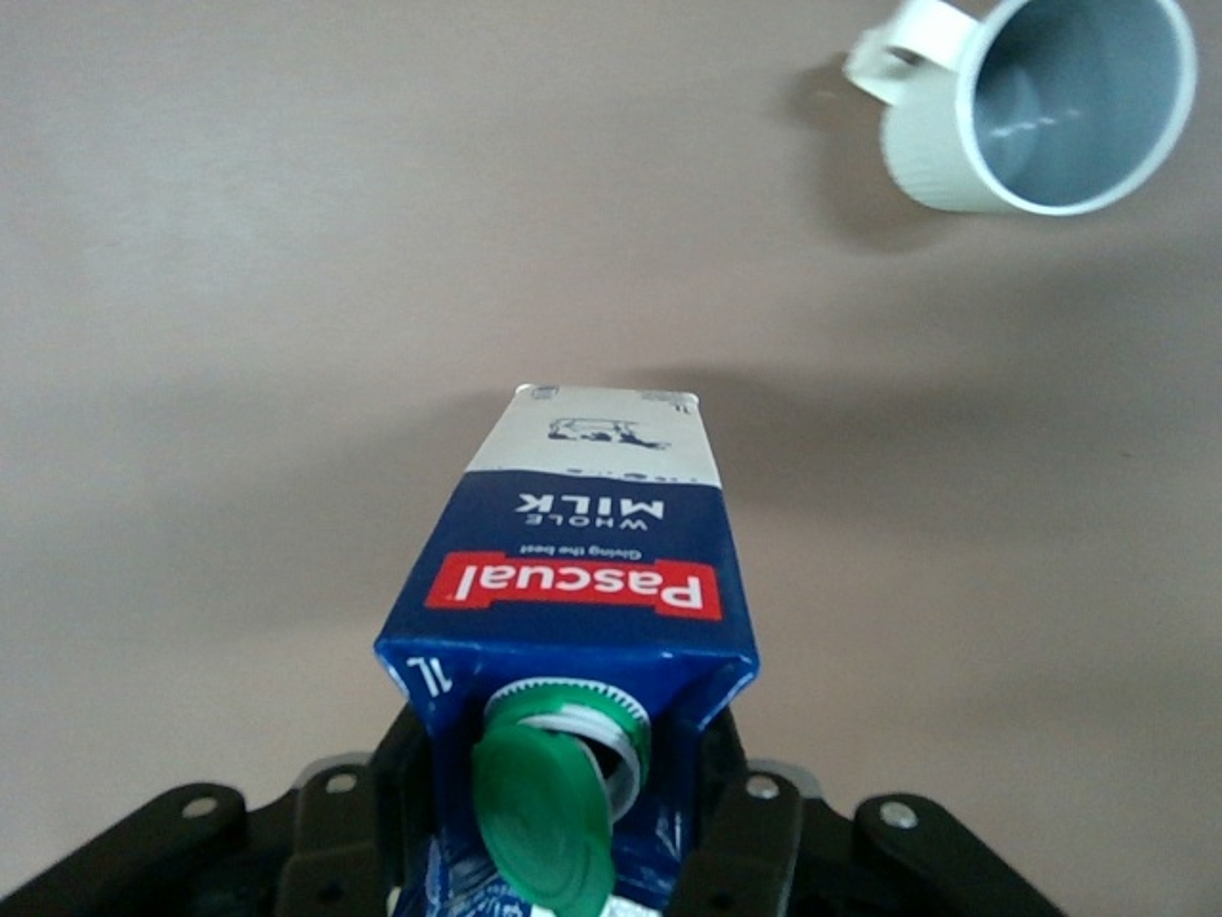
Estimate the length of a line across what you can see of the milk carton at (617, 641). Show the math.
Real span ≈ 6.6 cm
Edges: (399, 685), (747, 615)
Span in pixels = √((747 - 399)² + (685 - 615)²) = 355 px
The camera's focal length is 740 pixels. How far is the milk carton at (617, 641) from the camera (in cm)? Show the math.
Depth = focal length · real span / span in pixels = 740 · 6.6 / 355 = 13.8 cm
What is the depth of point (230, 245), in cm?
37.8
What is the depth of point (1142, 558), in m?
0.42
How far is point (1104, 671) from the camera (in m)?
0.45
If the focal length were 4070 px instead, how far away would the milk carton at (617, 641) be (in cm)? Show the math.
Depth = focal length · real span / span in pixels = 4070 · 6.6 / 355 = 75.7 cm
